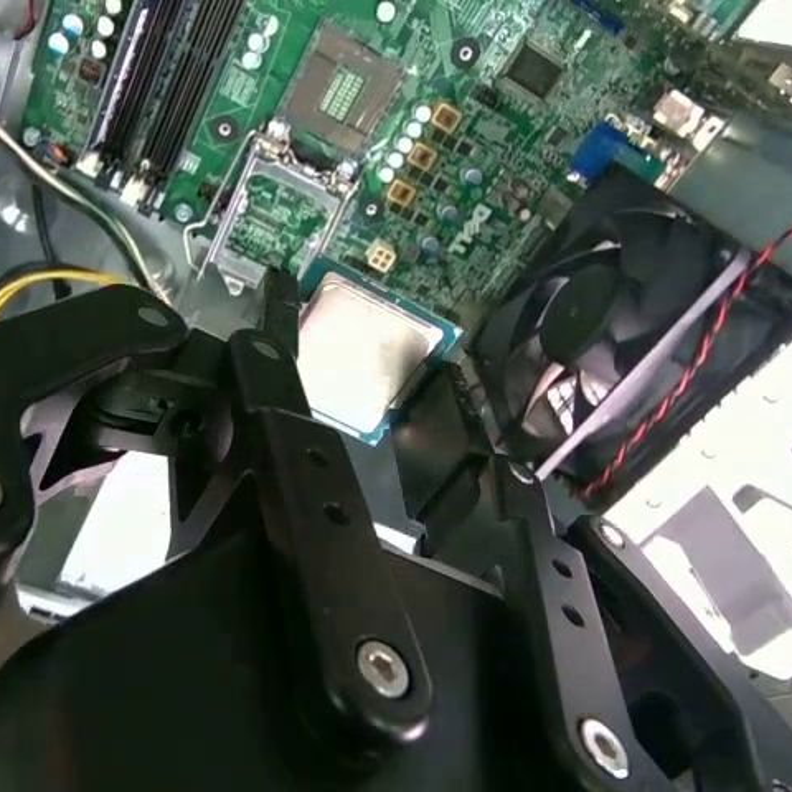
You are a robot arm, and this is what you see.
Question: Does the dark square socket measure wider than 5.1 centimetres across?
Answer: No

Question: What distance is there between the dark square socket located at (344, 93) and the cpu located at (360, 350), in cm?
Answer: 17.2 centimetres

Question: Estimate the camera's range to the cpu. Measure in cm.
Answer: 14.8 centimetres

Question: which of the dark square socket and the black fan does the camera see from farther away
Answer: The dark square socket

